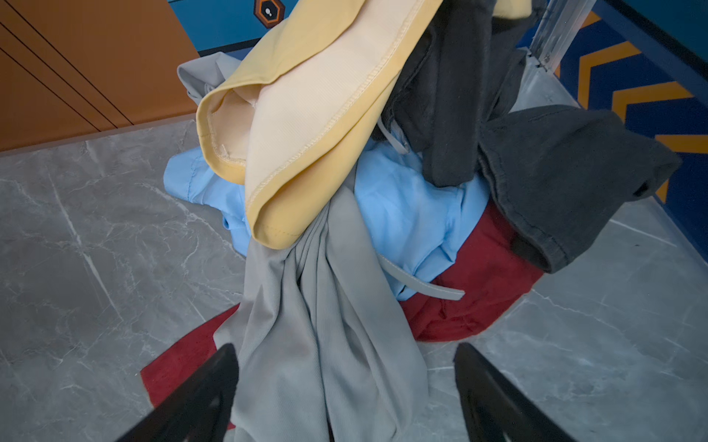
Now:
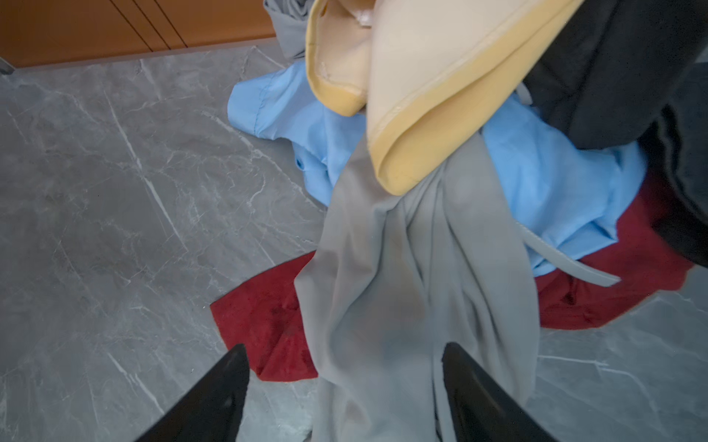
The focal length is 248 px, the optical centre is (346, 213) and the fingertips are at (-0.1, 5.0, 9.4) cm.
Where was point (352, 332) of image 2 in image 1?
[256, 376]
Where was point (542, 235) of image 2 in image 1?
[402, 264]
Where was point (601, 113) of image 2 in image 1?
[446, 159]
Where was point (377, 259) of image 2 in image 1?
[277, 304]
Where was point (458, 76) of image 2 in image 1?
[308, 155]
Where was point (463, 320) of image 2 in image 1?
[346, 350]
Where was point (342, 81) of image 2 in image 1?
[239, 158]
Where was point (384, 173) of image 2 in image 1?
[261, 234]
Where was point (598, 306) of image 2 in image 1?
[476, 314]
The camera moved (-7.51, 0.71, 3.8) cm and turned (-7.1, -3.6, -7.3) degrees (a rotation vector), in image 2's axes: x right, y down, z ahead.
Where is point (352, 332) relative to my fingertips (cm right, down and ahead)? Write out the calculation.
Match in image 1: (256, 376)
Lens distortion: small
With the camera's turn undone = (256, 376) rotated by (7.1, 3.6, 7.3) degrees = (262, 322)
Disparity in x = 262 - 352 = -90 px
Pixels from centre = 262 - 346 = -84 px
Depth = (focal length * move right - pixels from centre * move ahead) / disparity = (248 * (-7.51) - (-84) * 3.8) / (-90) = (-1862.48 - (-319.2)) / (-90) = -1543.28 / (-90) = 17.1 cm
Right of the camera ~ 0.4 cm
Down from the camera ~ 7.7 cm
Offset = (right, down, depth) - fingertips = (0.4, 7.7, 17.1) - (-0.1, 5.0, 9.4) = (0.5, 2.7, 7.7) cm
Between the fingers? no
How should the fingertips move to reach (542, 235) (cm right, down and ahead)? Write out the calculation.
Match in image 1: (402, 264)
Lens distortion: small
With the camera's turn undone = (402, 264) rotated by (7.1, 3.6, 7.3) degrees = (412, 241)
Disparity in x = 412 - 542 = -130 px
Pixels from centre = 412 - 346 = 66 px
Depth = (focal length * move right - pixels from centre * move ahead) / disparity = (248 * (-7.51) - 66 * 3.8) / (-130) = (-1862.48 - 250.8) / (-130) = -2113.28 / (-130) = 16.3 cm
Right of the camera = (x - centre x) * depth / focal length = (542 - 346) * 16.3 / 248 = 12.9 cm
Down from the camera = (y - centre y) * depth / focal length = (235 - 213) * 16.3 / 248 = 1.4 cm
Offset = (right, down, depth) - fingertips = (12.9, 1.4, 16.3) - (-0.1, 5.0, 9.4) = (13.0, -3.6, 6.9) cm
Between the fingers? no
